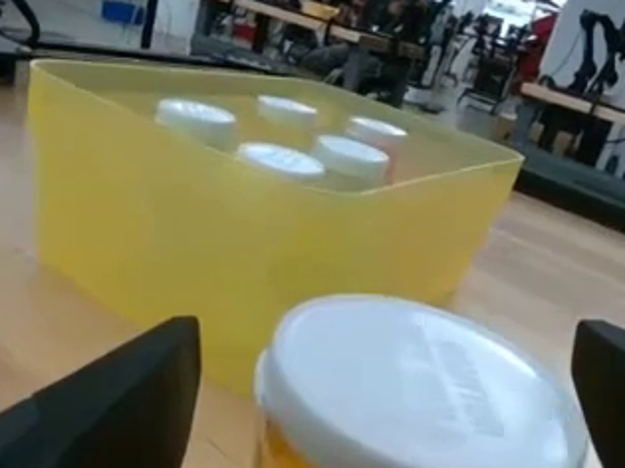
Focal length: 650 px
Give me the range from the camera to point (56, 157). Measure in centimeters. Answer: around 21.4 cm
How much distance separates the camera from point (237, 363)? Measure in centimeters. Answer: around 18.8 cm
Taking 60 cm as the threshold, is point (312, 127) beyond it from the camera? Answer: no
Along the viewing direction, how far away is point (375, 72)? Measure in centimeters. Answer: around 347.5 cm
